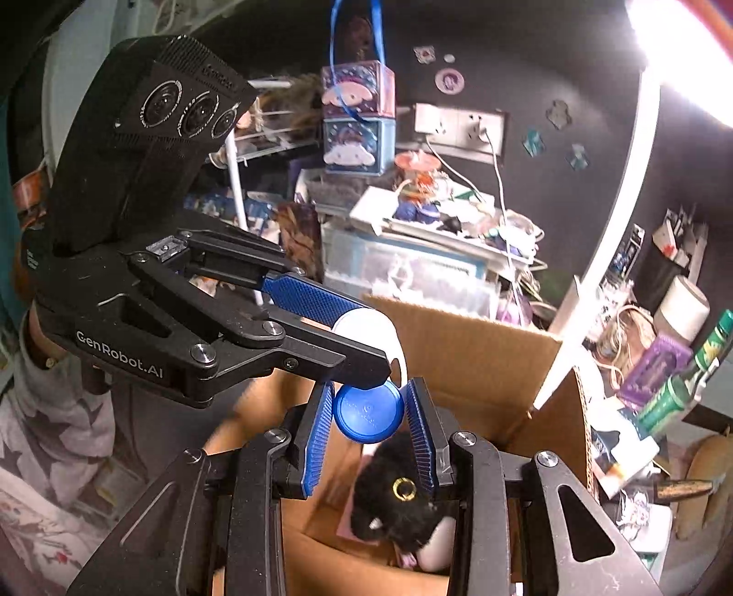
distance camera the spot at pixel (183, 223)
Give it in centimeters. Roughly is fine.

The spot at pixel (183, 223) sits about 12 centimeters away.

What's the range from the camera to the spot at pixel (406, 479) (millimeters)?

Roughly 184 millimeters.

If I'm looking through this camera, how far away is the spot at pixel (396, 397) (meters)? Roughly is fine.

About 0.12 meters.

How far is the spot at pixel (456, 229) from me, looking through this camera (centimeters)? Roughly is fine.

Close to 34 centimeters.

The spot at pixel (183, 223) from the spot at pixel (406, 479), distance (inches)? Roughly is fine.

Estimated: 9 inches.

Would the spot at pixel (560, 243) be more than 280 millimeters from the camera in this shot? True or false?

true

